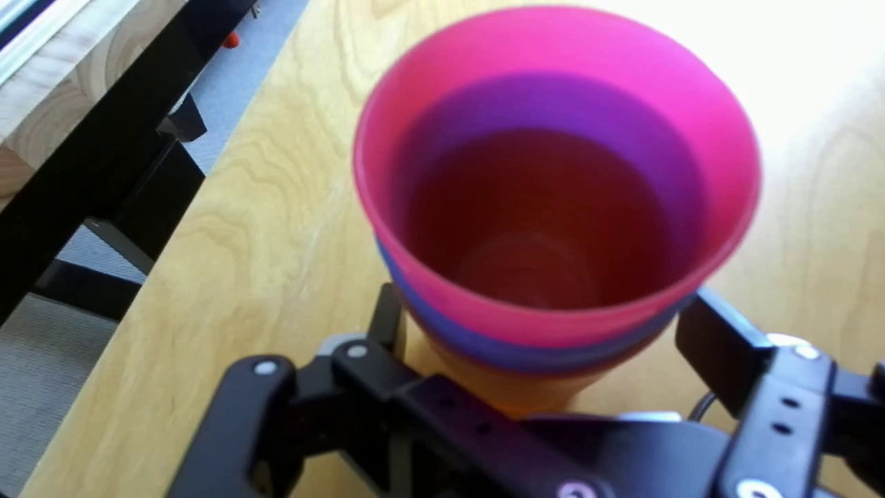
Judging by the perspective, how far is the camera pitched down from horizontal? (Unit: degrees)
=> 60 degrees
